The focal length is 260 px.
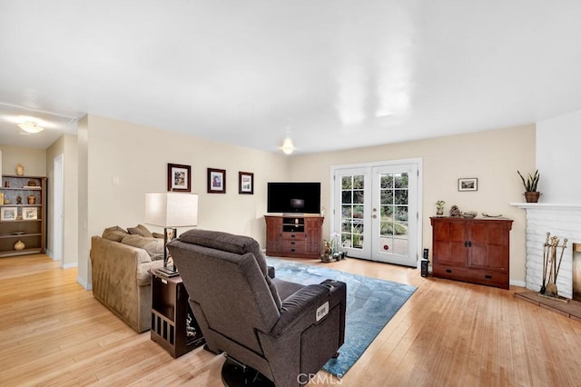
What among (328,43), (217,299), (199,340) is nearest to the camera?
(217,299)

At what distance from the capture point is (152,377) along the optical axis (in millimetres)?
1853

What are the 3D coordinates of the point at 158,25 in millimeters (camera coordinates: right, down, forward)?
(-866, -1098, 1707)

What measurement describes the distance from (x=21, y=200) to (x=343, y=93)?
23.9 feet

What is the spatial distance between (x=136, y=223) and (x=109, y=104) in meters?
1.72

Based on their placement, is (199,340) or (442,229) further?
(442,229)

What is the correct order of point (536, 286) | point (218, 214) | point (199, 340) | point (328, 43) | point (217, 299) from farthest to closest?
1. point (218, 214)
2. point (536, 286)
3. point (199, 340)
4. point (328, 43)
5. point (217, 299)

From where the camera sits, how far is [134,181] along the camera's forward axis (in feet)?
12.9

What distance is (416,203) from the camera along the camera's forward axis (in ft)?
15.9

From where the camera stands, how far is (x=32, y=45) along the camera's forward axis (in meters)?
1.93

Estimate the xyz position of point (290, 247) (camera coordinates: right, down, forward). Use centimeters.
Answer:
(-1, 118, 570)

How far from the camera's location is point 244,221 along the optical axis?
5.63 m

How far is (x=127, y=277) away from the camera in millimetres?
2559

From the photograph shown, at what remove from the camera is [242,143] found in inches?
208

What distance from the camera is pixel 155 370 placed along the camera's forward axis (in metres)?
1.93

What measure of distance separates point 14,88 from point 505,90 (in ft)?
16.4

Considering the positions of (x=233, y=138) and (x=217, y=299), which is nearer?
(x=217, y=299)

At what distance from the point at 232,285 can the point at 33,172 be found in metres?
7.08

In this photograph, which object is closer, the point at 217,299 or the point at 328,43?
the point at 217,299

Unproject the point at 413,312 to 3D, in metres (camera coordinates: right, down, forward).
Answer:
(1.39, 1.35, 2.94)

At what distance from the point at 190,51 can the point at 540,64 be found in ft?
9.29

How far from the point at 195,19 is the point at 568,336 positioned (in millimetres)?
4108

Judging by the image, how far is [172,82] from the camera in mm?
2533
